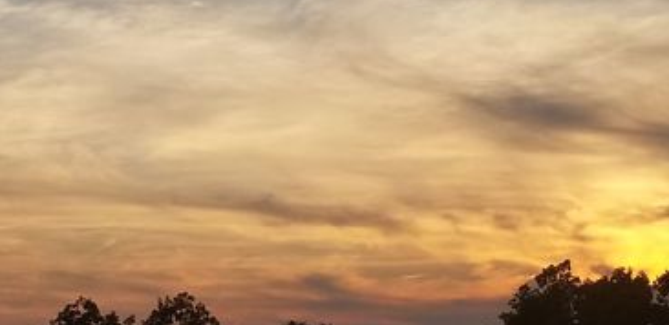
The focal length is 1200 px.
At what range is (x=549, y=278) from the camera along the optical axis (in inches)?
2331

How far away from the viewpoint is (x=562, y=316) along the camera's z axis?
56771 mm

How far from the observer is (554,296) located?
57.2 m

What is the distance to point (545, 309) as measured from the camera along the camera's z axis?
187 feet

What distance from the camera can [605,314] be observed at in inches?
2193

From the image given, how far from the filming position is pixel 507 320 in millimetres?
57952

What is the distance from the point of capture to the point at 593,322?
56.4 meters

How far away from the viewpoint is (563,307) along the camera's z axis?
188 ft

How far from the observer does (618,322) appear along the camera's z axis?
182 feet
